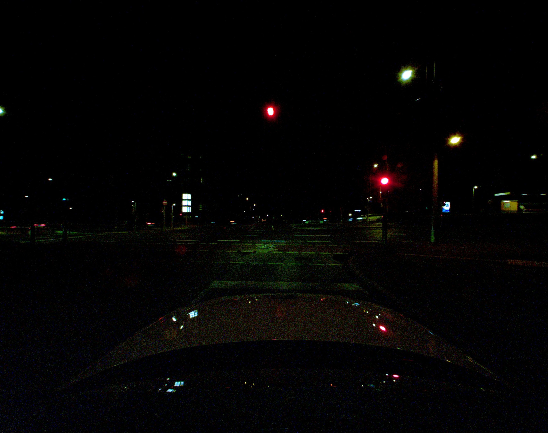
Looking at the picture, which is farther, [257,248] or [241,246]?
[241,246]

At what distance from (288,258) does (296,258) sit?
0.32m

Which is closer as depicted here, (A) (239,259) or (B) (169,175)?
(A) (239,259)

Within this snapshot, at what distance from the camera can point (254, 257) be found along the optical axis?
26.2 feet

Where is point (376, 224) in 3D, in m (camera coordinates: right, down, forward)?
(13.70, 1.27, 28.55)

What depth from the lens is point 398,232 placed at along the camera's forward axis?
57.3 ft

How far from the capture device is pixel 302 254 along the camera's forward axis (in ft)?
27.8

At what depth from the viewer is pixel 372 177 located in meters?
49.1

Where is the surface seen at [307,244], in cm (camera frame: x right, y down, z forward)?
(165, 163, 1153)

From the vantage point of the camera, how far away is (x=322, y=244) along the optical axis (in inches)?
456

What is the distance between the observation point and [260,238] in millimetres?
14950

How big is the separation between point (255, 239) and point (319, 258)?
6.80 metres

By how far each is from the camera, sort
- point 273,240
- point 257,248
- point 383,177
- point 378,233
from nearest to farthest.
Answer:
point 383,177
point 257,248
point 273,240
point 378,233

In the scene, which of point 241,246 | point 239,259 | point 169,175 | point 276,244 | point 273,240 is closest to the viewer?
point 239,259

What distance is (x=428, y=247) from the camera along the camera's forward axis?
9256 mm

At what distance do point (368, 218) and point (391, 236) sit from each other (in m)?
21.8

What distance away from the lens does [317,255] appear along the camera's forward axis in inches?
330

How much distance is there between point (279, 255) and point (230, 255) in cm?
199

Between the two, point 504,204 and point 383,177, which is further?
point 504,204

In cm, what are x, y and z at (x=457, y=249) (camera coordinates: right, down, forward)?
(727, 138, 829)

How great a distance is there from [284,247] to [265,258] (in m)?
2.61

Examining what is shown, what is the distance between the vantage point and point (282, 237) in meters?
15.9

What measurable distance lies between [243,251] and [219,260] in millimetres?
1886
